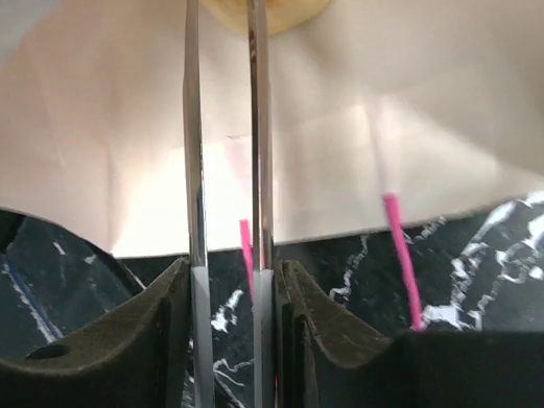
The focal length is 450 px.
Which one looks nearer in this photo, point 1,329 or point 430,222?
point 430,222

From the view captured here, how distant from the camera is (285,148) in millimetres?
217

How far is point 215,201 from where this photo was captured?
240 mm

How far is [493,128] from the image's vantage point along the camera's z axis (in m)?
0.185

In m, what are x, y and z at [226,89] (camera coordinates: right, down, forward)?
(-0.024, -0.059, 0.233)

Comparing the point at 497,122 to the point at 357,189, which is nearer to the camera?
the point at 497,122

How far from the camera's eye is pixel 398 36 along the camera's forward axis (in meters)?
0.193

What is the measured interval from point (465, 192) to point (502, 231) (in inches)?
0.84

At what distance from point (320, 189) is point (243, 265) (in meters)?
0.057

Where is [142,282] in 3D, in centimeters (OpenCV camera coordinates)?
(-7.5, 4.6, 25.9)

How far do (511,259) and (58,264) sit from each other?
258mm

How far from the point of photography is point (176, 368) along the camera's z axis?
12.0 centimetres

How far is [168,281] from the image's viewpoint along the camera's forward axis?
0.390 feet

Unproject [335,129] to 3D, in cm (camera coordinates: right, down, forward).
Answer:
(2.9, -3.4, 20.8)

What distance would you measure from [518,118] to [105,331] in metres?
0.173

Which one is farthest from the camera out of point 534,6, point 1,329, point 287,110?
point 1,329

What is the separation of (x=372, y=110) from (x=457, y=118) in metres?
0.035

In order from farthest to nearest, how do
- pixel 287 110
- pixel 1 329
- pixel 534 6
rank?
pixel 1 329
pixel 287 110
pixel 534 6

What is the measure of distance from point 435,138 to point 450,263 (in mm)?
54

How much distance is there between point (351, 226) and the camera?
20.9 cm

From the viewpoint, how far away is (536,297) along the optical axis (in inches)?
7.13

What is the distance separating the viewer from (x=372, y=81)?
200 mm
